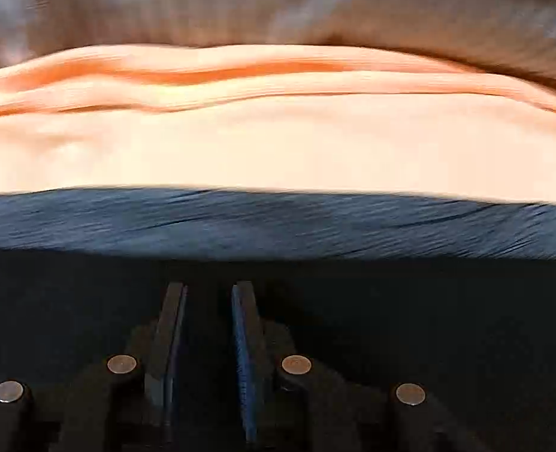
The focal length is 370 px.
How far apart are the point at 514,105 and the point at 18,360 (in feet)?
0.903

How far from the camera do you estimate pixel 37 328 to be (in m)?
0.115

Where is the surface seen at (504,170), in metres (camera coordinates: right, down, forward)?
(0.124, -0.026, 0.171)

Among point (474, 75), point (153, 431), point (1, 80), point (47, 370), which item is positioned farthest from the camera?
point (474, 75)

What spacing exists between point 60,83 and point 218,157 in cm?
9.4

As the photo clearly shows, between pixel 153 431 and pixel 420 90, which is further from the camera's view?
pixel 420 90

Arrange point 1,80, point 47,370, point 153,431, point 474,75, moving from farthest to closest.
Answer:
1. point 474,75
2. point 1,80
3. point 47,370
4. point 153,431

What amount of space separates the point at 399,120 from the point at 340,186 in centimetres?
4.8

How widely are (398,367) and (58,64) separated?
0.667ft

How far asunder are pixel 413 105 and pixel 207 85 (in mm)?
106

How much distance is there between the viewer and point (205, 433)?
0.110 m

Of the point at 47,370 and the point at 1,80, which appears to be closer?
the point at 47,370

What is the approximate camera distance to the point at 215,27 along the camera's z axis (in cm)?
15.7

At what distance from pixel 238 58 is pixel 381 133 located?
79 mm

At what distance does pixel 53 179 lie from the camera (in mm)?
164

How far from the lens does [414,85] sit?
0.568ft

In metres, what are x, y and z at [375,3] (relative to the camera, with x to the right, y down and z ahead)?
(0.047, -0.095, 0.138)

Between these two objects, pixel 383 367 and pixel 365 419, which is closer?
pixel 365 419

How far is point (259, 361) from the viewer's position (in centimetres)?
8.3

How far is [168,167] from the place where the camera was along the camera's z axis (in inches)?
6.75

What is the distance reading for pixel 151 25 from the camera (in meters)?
0.152

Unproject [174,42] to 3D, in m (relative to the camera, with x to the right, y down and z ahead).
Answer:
(-0.050, -0.093, 0.165)

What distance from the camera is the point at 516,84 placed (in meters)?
0.175
